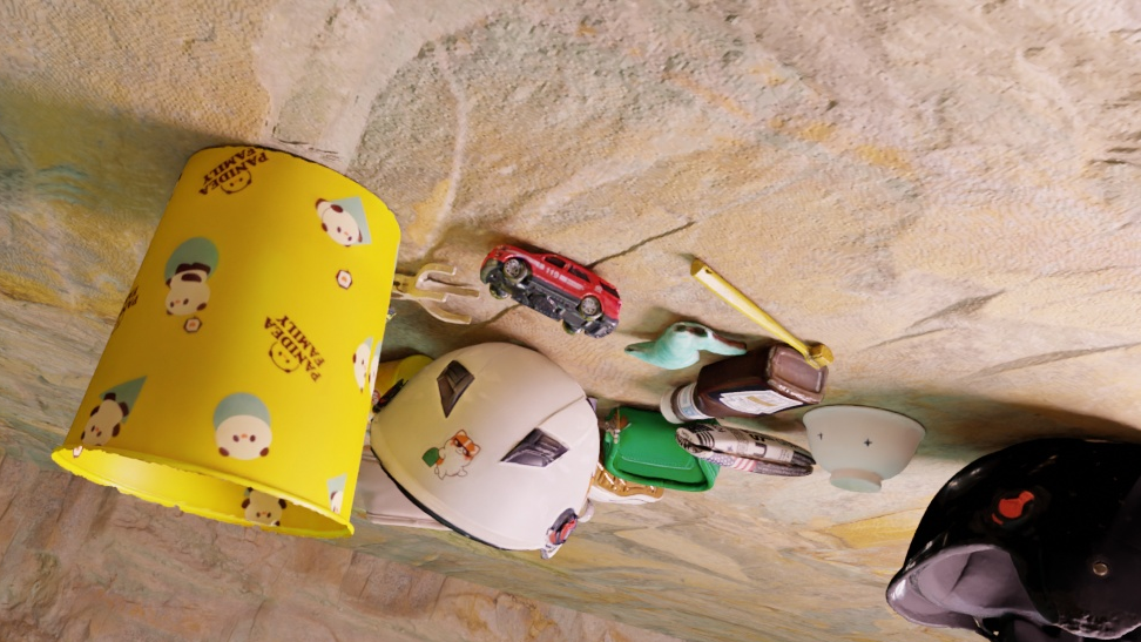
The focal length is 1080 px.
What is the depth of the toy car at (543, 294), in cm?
87.3
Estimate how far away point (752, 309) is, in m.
0.862
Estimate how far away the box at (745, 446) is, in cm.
110.6
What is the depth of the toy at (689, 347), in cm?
95.2
